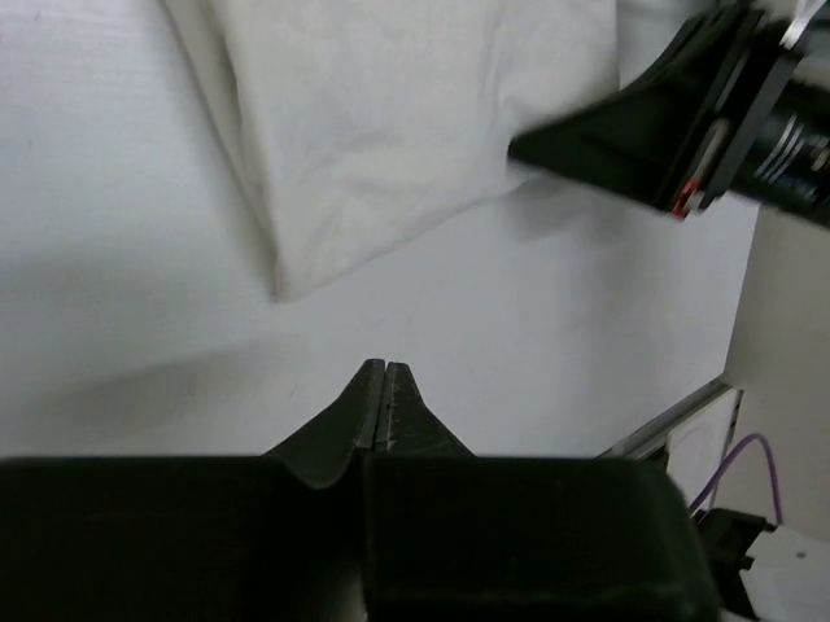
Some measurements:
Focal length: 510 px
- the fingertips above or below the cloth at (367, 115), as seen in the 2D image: below
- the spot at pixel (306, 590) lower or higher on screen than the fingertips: lower
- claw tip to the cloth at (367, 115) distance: 0.139 metres
